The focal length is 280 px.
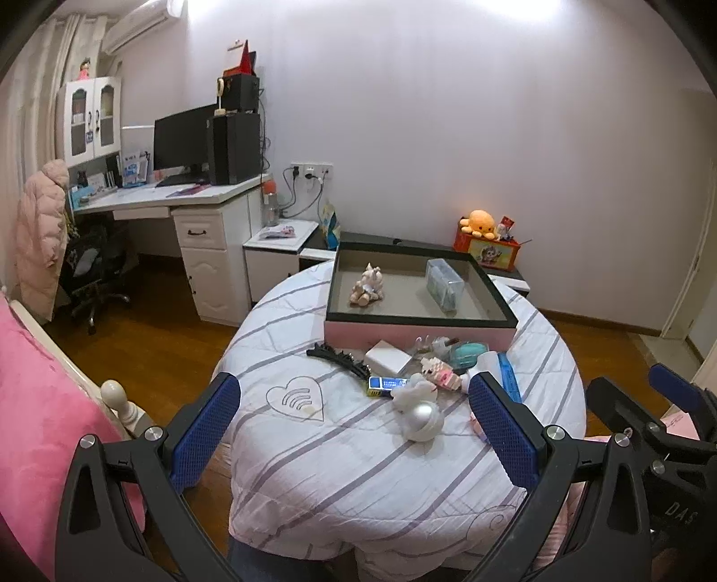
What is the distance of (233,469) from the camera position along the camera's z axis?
10.00 inches

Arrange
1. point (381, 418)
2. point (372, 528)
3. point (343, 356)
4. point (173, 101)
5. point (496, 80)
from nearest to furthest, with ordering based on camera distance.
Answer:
point (372, 528) < point (381, 418) < point (343, 356) < point (496, 80) < point (173, 101)

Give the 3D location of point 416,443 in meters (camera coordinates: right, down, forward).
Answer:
(0.067, 0.157, 0.255)

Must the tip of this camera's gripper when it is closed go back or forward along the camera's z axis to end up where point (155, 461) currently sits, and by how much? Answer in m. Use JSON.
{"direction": "back", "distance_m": 0.081}

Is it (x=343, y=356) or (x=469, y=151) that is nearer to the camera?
(x=343, y=356)

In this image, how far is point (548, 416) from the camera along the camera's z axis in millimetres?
268

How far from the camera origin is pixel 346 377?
0.33 metres

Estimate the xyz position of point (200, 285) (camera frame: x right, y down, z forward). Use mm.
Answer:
(-790, -47, 1288)

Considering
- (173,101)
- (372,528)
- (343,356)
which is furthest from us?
(173,101)

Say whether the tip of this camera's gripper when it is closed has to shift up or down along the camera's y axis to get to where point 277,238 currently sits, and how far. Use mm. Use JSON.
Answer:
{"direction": "up", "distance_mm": 319}

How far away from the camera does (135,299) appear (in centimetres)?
152.7

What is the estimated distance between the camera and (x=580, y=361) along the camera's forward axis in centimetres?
128.7

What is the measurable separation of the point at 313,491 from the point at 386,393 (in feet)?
0.46

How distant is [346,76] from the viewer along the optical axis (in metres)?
1.11

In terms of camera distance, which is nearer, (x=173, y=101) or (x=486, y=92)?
(x=486, y=92)

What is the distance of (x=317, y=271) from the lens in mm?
547

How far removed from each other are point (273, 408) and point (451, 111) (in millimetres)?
1497

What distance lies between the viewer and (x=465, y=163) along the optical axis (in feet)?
4.16

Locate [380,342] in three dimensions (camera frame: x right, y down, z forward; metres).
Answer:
(0.038, 0.063, 0.361)

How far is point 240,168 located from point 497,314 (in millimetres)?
1296

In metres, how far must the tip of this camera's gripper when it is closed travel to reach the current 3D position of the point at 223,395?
0.06

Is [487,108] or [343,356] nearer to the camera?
[343,356]

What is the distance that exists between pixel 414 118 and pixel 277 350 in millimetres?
1357

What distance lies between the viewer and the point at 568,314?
1608 millimetres

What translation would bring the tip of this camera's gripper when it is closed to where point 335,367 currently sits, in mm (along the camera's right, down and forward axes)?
(-21, 57, 210)

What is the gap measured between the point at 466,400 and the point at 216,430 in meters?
0.30

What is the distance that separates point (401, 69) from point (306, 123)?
59.5 cm
